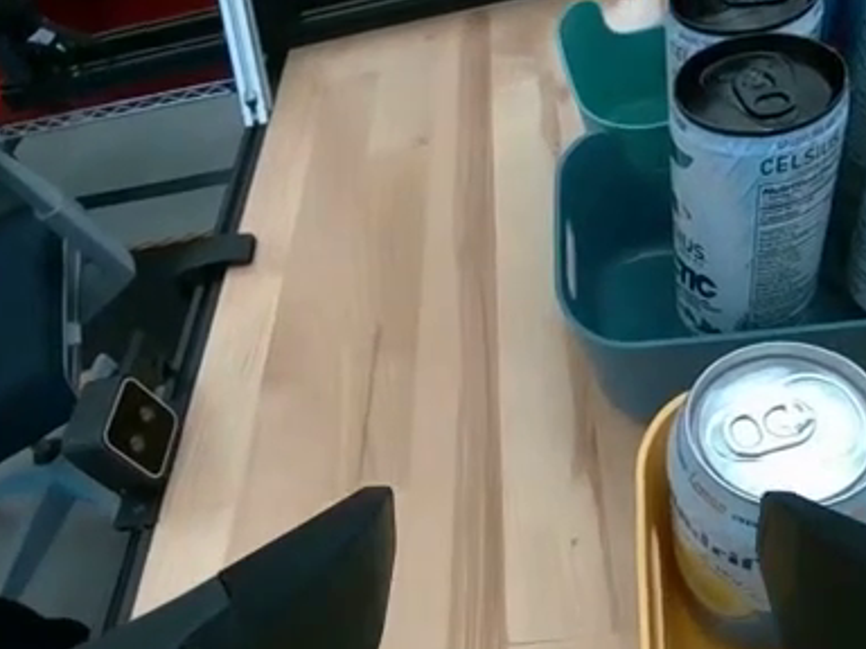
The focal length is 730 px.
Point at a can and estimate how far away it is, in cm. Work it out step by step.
Position in the image: (761, 86)
Opposite edges: (673, 183), (833, 183)
Size in the image = 833 - 673 = 160 px
True size ~ 5.2 cm
Distance = focal length * true size / size in the image = 730 * 5.2 / 160 = 23.7 cm
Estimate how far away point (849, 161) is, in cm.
30.3
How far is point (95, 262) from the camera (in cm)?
112.5
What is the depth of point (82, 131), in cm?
198.8
